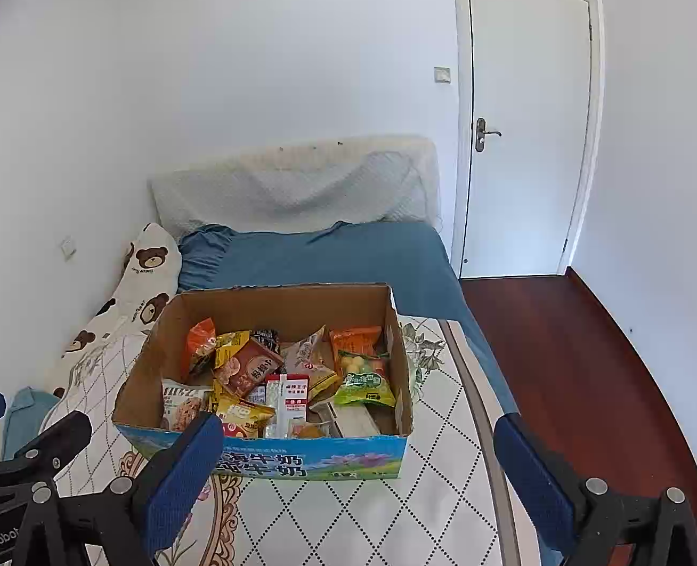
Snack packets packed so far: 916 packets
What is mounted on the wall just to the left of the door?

A light switch

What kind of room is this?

It is a bedroom with white walls and a dark reddish floor.

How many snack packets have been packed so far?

So far, 916 packets have been packed.

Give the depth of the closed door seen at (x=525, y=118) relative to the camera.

4.7 ft

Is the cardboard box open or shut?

Open

